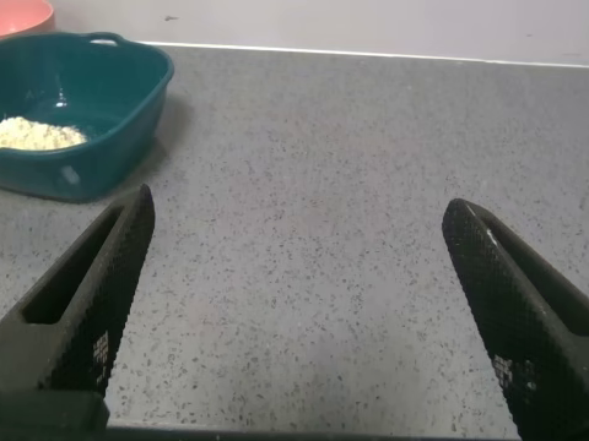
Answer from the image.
[request] The surface at (x=322, y=83) vs the surface at (x=168, y=262), which is nearer the lens? Reply in plain English.
[reply] That's the surface at (x=168, y=262).
[request] In the actual world, the surface at (x=479, y=121) is how far from the surface at (x=214, y=237)? (in inches) Reply in plain English.
[reply] That's roughly 14 inches.
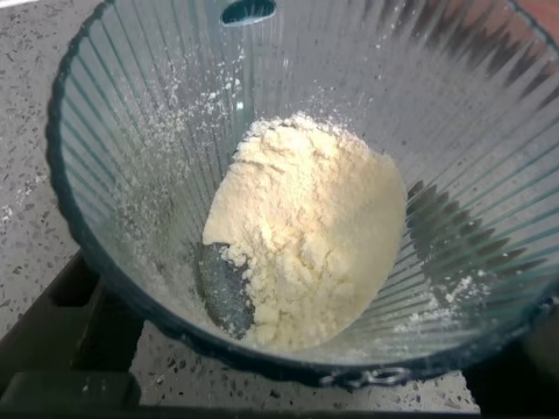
[request] The surface at (x=43, y=318) vs the surface at (x=4, y=118), which is nearer the lens? Reply in plain English.
[reply] That's the surface at (x=43, y=318).
[request] In the actual world, the surface at (x=458, y=382) is how far from the surface at (x=4, y=118)? (in inches) Reply in plain English.
[reply] That's roughly 9 inches.
